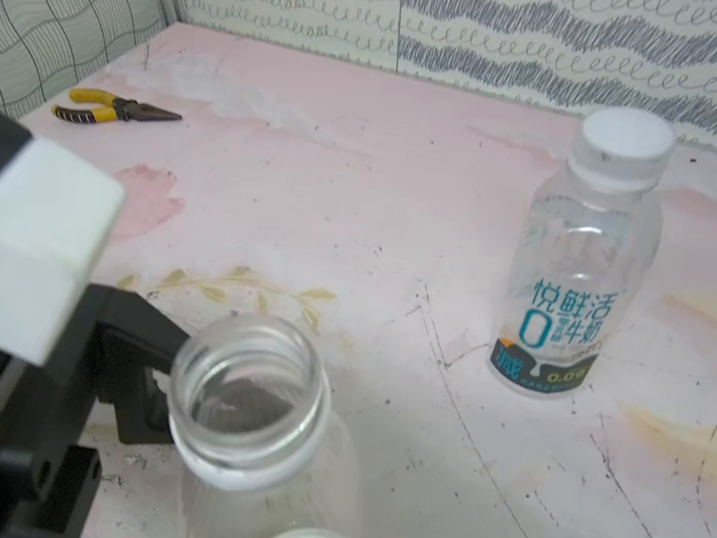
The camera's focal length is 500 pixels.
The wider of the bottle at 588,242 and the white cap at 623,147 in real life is the bottle.
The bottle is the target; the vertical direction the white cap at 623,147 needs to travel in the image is down.
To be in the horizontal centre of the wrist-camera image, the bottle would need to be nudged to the left.
